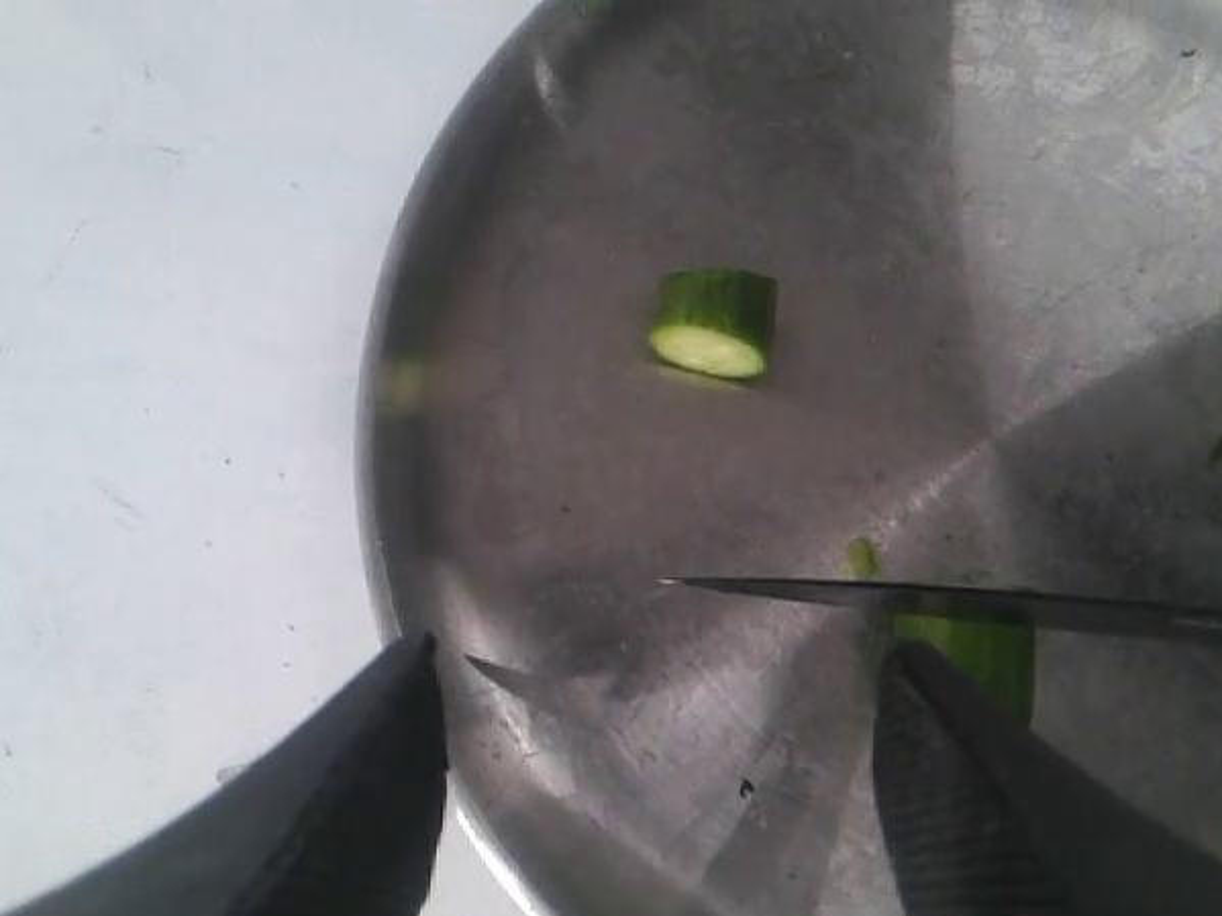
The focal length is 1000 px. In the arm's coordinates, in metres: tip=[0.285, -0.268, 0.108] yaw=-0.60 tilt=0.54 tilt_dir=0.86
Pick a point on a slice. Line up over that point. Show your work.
Slice: pixel (715, 325)
Where the gripper would land: (632, 681)
Gap right in the picture ≈ 0.013 m
Gap up in the picture ≈ 0.061 m
Picture right, in the arm's axes = (cos(yaw), sin(yaw)) = (cos(-0.60), sin(-0.60)) = (0.825, -0.565)
Picture up, in the arm's axes = (-sin(yaw), cos(yaw)) = (0.565, 0.825)
Move = gap right * picture right + gap up * picture up = 0.013 * (0.825, -0.565) + 0.061 * (0.565, 0.825) = (0.045, 0.043) m
Goal = tip + move = (0.285, -0.268) + (0.045, 0.043) = (0.330, -0.225) m
Length of the move = sqrt(0.045^2 + 0.043^2) = 0.062 m
Lined up before the move (within 0.02 m)? 0.062 >= 0.02, so no
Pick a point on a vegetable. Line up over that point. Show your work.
Vegetable: pixel (990, 657)
Where the gripper would land: (632, 681)
Gap right in the picture ≈ 0.060 m
Gap up in the picture ≈ 0.005 m
Picture right, in the arm's axes = (cos(yaw), sin(yaw)) = (cos(-0.60), sin(-0.60)) = (0.825, -0.565)
Picture up, in the arm's axes = (-sin(yaw), cos(yaw)) = (0.565, 0.825)
Move = gap right * picture right + gap up * picture up = 0.060 * (0.825, -0.565) + 0.005 * (0.565, 0.825) = (0.052, -0.030) m
Goal = tip + move = (0.285, -0.268) + (0.052, -0.030) = (0.337, -0.298) m
Length of the move = sqrt(0.052^2 + (-0.030)^2) = 0.060 m
Lined up before the move (within 0.02 m)? 0.060 >= 0.02, so no
